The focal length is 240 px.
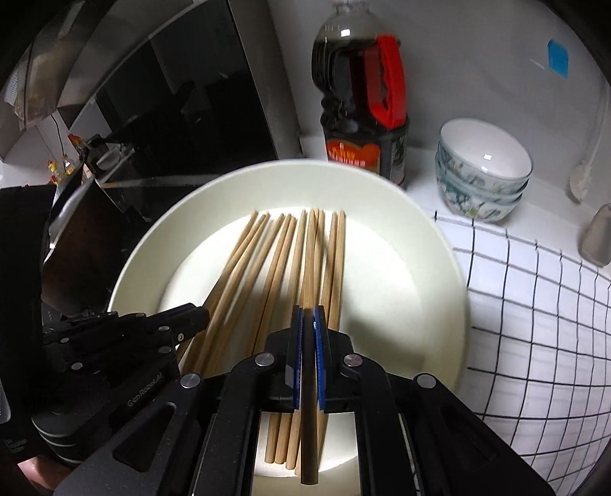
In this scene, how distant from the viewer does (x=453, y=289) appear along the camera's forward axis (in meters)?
0.12

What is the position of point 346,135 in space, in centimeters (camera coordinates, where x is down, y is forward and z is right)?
(-12.5, 21.1, 4.0)

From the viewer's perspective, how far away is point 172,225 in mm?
222

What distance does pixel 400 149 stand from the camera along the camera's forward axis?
0.22 meters

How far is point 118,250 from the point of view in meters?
0.23

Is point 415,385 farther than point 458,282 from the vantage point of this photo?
No

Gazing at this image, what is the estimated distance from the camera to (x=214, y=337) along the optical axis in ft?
0.59

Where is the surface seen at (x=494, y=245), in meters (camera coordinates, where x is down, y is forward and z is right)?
(-0.016, 0.194, 0.202)

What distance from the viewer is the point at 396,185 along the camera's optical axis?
0.843ft

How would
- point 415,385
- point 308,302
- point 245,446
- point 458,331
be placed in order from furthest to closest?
1. point 308,302
2. point 458,331
3. point 415,385
4. point 245,446

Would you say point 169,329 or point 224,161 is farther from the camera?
point 224,161

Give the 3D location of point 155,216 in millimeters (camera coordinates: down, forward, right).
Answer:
(-83, 374, -287)

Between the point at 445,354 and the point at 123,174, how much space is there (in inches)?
37.22

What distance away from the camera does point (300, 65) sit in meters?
0.24

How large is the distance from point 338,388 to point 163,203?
1.508 ft

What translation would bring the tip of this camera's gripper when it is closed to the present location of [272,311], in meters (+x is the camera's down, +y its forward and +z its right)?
(0.007, 0.064, -0.030)

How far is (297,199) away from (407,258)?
12.8 centimetres

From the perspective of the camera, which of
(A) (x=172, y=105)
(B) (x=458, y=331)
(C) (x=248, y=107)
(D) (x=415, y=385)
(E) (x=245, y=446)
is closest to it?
(E) (x=245, y=446)

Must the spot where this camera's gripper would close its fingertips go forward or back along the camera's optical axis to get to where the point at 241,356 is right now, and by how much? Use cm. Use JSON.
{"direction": "forward", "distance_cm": 4.3}

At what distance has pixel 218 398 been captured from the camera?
0.06 m

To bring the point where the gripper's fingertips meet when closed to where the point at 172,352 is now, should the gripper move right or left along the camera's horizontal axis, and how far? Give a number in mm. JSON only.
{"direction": "left", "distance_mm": 68}

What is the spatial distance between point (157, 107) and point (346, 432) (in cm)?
49.0

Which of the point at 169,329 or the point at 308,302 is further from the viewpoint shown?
the point at 308,302

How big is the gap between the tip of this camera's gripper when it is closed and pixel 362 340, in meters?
0.06

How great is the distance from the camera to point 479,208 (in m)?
0.19

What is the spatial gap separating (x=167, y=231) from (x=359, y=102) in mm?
238

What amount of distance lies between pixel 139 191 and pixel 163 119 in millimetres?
248
